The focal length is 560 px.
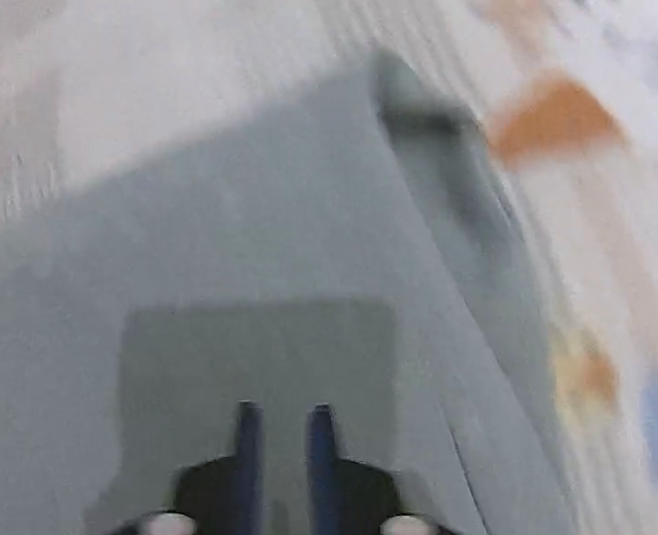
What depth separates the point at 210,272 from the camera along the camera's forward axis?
25.8 centimetres

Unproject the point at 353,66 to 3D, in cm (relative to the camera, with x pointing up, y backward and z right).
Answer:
(9.9, -26.4, 1.3)

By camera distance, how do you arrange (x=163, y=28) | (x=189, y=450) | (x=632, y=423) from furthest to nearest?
(x=163, y=28)
(x=189, y=450)
(x=632, y=423)

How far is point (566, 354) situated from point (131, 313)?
8.01 inches

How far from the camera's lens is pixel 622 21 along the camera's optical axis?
232mm

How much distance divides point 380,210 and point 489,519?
140 mm

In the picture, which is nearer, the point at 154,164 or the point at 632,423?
the point at 632,423

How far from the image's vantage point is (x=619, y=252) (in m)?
0.218

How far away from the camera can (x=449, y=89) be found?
0.250 meters

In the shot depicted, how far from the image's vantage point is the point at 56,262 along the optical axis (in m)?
0.285

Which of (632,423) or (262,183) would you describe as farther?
(262,183)

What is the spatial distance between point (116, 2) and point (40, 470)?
29.5 cm

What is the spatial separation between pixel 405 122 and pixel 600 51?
10.5 centimetres

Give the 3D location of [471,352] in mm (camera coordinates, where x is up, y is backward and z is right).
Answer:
(-34, -223, 59)

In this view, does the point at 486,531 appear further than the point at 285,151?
No

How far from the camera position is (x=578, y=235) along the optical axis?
225 mm

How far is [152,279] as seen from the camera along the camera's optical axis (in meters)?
0.266

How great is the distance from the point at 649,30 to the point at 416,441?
225 millimetres

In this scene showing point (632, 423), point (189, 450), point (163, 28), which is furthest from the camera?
point (163, 28)

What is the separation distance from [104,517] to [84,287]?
12.2 centimetres

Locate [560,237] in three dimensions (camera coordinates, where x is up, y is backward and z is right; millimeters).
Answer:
(13, -227, 100)

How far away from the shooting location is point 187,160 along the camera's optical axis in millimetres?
274

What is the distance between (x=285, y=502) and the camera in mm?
231
